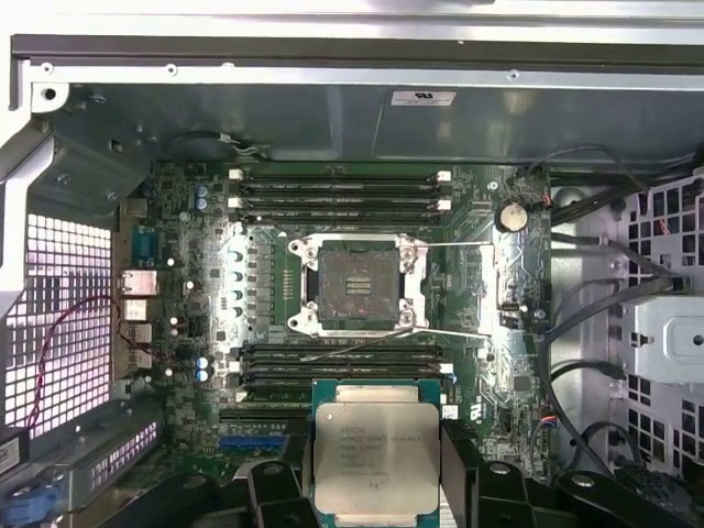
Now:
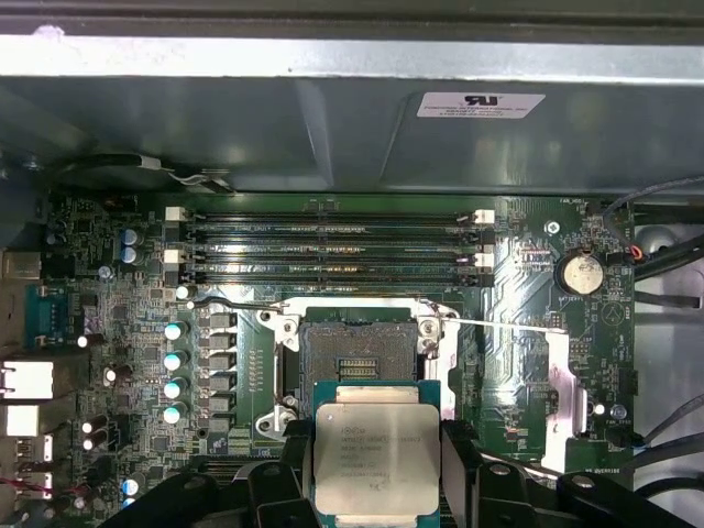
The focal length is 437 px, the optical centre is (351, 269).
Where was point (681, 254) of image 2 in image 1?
[585, 205]
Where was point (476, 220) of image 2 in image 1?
[439, 178]
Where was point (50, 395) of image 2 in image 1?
[154, 293]
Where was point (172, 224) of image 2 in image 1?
[233, 181]
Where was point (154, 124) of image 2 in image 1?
[241, 110]
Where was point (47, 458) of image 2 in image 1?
[148, 340]
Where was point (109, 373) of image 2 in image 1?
[187, 285]
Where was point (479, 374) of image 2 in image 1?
[442, 287]
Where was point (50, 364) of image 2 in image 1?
[154, 273]
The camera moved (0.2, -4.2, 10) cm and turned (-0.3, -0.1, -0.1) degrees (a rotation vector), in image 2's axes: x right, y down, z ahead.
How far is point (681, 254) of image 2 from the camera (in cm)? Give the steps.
Same point in image 1: (585, 205)
Lens distortion: small
Corrected for the turn = (585, 205) rotated by (0.3, 0.1, 0.1) degrees = (586, 203)
Shift in x = 586 - 681 = -95 px
Pixels from centre = 586 - 351 = 235 px
Depth = (focal length · move right - pixels from centre · move ahead) / shift = (437 · 0.2 - 235 · 10) / (-95) = (87.4 - 2350) / (-95) = -2262.6 / (-95) = 23.8 cm
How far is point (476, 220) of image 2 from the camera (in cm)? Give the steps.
Same point in image 1: (439, 178)
Lens distortion: small
Corrected for the turn = (439, 178) rotated by (0.3, 0.1, 0.1) degrees = (440, 176)
Shift in y = 176 - 220 = -44 px
Pixels from centre = 176 - 269 = -93 px
Depth = (focal length · move down - pixels from centre · move ahead) / shift = (437 · (-4.2) - (-93) · 10) / (-44) = (-1835.4 - (-930)) / (-44) = -905.4 / (-44) = 20.6 cm
